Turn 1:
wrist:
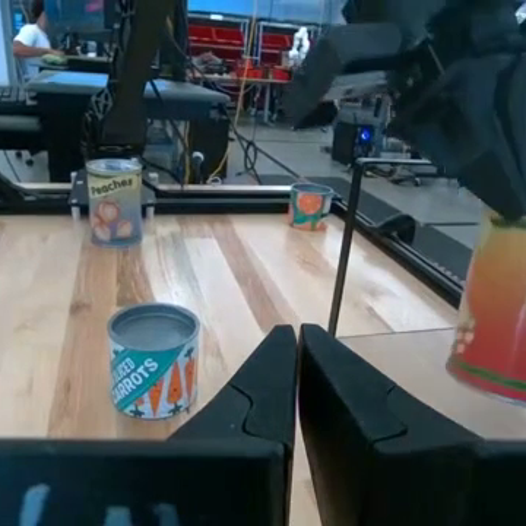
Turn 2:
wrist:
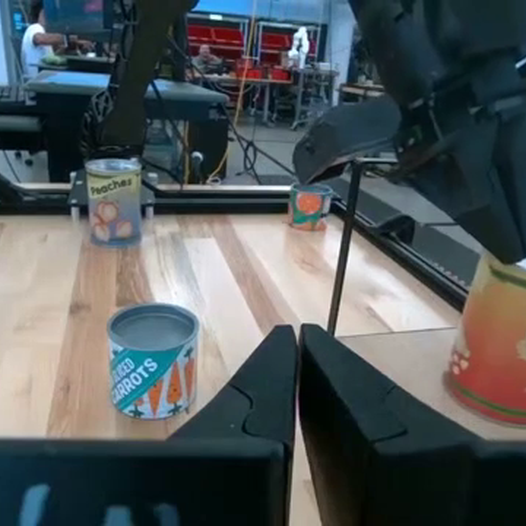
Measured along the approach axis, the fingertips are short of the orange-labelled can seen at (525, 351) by 142 mm.
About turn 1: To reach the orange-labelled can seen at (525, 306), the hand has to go right.
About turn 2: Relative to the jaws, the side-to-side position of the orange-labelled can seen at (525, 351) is 145 mm right.
